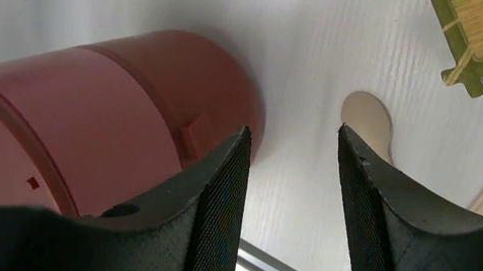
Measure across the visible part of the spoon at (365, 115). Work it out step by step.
Actual span ~ 4.2 cm
Edges: (345, 97), (391, 138)
Apparent span = sqrt((391 - 345)**2 + (138 - 97)**2) = 62 px
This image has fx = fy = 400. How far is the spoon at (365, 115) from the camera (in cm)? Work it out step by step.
Distance from the camera = focal length * actual span / apparent span = 400 * 4.2 / 62 = 27.1 cm
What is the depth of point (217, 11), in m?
0.310
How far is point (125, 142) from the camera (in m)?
0.203
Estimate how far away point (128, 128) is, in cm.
20.8
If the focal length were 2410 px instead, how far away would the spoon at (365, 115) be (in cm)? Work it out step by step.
Distance from the camera = focal length * actual span / apparent span = 2410 * 4.2 / 62 = 163.3 cm
